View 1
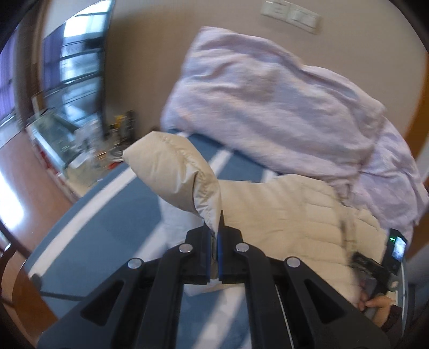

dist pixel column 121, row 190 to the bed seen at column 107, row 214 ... 5.7 cm
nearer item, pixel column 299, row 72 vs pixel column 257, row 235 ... pixel column 257, row 235
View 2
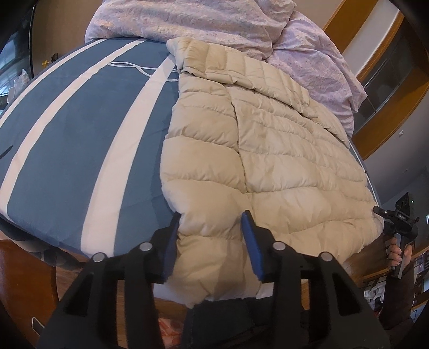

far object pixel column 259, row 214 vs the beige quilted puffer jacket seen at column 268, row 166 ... the beige quilted puffer jacket seen at column 268, row 166
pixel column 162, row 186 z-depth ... 12.2 cm
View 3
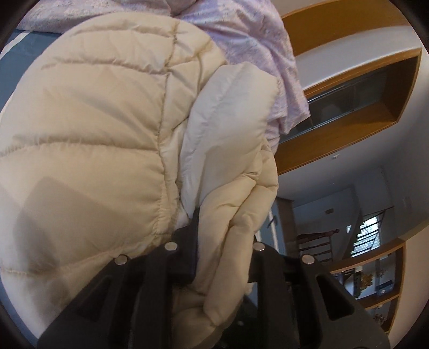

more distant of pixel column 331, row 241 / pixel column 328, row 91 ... pixel column 331, row 241
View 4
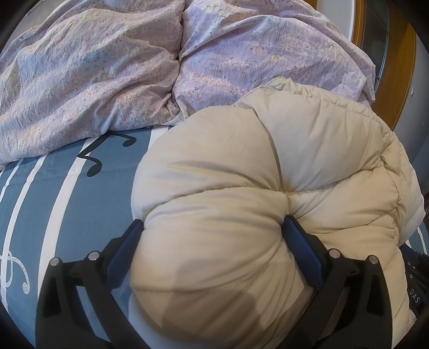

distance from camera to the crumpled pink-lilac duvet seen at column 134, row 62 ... 19.4 cm
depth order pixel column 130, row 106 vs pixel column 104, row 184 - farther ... pixel column 130, row 106
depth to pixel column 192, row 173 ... 8.5 cm
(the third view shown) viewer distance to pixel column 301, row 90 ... 46.7 cm
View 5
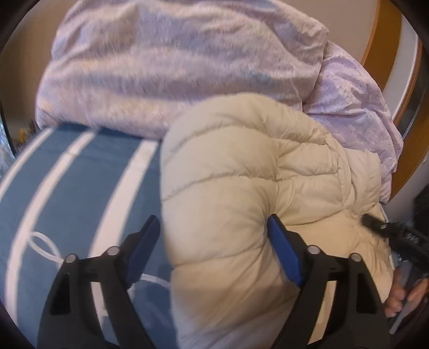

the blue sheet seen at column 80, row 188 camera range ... 16.7 cm
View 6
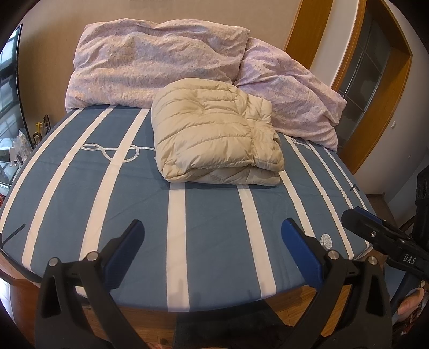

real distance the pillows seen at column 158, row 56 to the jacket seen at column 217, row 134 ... 37.7 cm
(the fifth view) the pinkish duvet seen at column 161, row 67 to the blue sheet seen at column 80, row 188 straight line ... 21.8 cm
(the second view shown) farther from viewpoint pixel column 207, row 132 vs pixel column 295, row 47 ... pixel column 295, row 47
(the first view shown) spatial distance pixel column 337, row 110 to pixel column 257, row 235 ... 37.2 cm
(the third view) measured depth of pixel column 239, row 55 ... 27.6 cm
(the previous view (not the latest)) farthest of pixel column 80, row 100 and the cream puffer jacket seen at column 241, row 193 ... pixel column 80, row 100
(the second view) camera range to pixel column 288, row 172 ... 16.4 cm
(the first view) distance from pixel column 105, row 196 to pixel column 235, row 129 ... 33.6 cm
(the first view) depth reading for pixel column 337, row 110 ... 31.5 cm
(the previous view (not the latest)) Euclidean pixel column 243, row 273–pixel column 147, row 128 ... 24.5 cm
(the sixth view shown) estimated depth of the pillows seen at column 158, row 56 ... 40.5 cm
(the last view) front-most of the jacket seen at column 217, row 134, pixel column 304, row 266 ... pixel column 304, row 266
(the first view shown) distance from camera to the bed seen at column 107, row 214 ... 22.8 cm
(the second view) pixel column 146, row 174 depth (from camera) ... 13.4 cm
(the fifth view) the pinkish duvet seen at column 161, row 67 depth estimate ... 21.4 cm
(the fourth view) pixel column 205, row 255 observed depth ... 6.9 cm
